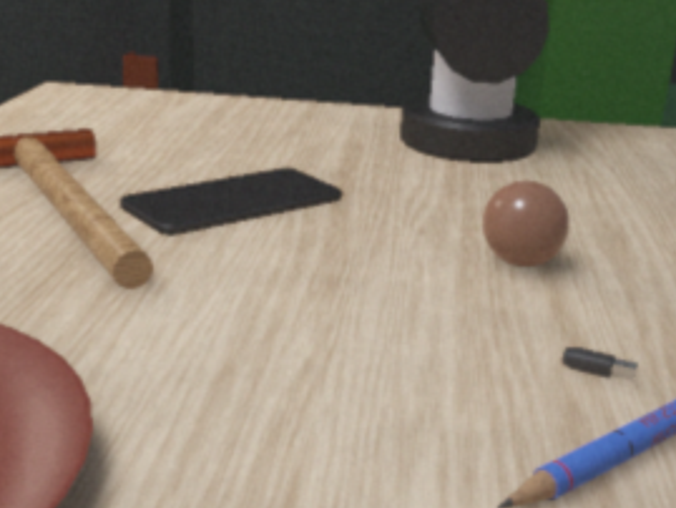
Question: Next, the distance between the marker at (614, 448) and the spot at (202, 436).
1. 35.8 cm
2. 9.0 cm
3. 4.5 cm
4. 18.0 cm
Answer: 4

Question: How far do you reckon the spot at (66, 318) is from the spot at (423, 111)?
1. 45.3 cm
2. 77.5 cm
Answer: 1

Question: Let me know the depth of the spot at (164, 204).
1. 67.4 cm
2. 35.4 cm
Answer: 1

Question: Based on this photo, what's the distance between the spot at (164, 204) and the spot at (561, 124)?
1. 50.0 cm
2. 75.5 cm
Answer: 1

Question: the camera and the marker at (614, 448) more than 20 cm apart?
1. Yes
2. No
Answer: 1

Question: Which lies at a shorter distance from the camera: the spot at (66, 318) or the spot at (423, 111)?
1. the spot at (66, 318)
2. the spot at (423, 111)
Answer: 1

Question: Where along the depth axis is the spot at (430, 8), counting from the camera?
1. 83.6 cm
2. 52.6 cm
Answer: 1

